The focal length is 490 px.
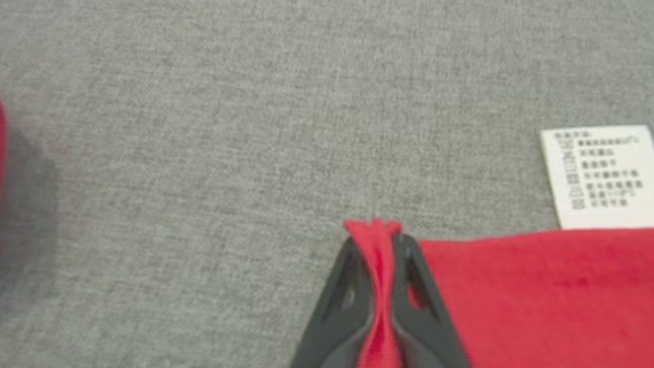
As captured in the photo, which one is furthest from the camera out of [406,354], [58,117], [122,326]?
[58,117]

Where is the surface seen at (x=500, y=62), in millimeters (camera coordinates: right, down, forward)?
(48, -34, 134)

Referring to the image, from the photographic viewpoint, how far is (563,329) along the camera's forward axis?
86mm

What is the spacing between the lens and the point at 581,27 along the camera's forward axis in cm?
14.2

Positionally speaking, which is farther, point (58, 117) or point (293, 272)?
point (58, 117)

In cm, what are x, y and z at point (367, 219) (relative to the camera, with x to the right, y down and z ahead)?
(0.9, 0.8, 10.5)

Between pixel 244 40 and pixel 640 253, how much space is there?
0.382 ft

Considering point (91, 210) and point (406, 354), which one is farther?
point (91, 210)

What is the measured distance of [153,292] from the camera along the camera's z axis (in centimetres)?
9.9

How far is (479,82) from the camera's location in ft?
0.424

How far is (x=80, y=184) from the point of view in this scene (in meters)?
0.117

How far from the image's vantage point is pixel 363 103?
0.127 meters

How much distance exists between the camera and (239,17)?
15.3 centimetres

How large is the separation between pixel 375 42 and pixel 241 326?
89 millimetres

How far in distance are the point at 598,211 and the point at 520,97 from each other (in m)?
0.038

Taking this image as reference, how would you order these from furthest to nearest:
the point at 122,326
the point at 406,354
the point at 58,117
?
1. the point at 58,117
2. the point at 122,326
3. the point at 406,354

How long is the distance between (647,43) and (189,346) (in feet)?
0.482

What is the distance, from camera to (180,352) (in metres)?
0.091

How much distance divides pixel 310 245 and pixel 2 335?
0.207 feet

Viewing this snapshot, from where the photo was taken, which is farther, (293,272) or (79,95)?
(79,95)

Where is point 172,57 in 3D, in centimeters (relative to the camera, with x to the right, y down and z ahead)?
(-4.3, -3.5, 14.3)

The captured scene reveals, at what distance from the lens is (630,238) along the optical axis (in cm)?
9.4

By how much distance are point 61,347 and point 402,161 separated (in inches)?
3.21
